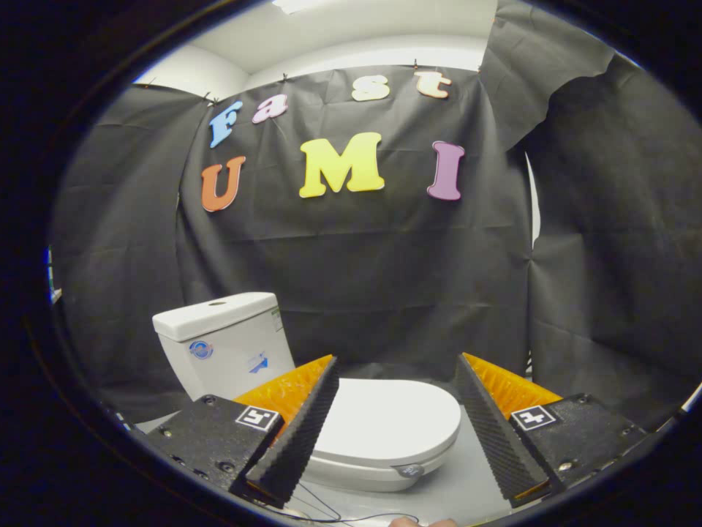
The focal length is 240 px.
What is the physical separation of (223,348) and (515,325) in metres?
1.10

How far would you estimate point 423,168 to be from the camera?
3.028ft

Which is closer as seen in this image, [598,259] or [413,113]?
[598,259]

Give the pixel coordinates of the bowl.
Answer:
(365,476)

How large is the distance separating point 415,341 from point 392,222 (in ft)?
2.27

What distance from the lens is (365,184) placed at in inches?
38.55

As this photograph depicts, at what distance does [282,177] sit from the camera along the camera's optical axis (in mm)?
1064

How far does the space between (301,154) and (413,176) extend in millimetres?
551

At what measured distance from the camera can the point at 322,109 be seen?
3.123ft

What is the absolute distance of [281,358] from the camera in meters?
0.65

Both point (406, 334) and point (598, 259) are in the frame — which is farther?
point (406, 334)

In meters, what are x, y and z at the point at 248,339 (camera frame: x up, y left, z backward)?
(-0.215, 0.273, -0.537)

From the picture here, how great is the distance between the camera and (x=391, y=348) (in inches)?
45.58

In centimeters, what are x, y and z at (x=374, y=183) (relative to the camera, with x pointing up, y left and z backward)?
(40.0, -8.7, -97.2)

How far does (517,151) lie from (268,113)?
128.1cm

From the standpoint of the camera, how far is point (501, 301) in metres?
0.89

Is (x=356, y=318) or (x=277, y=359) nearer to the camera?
(x=277, y=359)

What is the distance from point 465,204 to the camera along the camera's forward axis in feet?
3.02
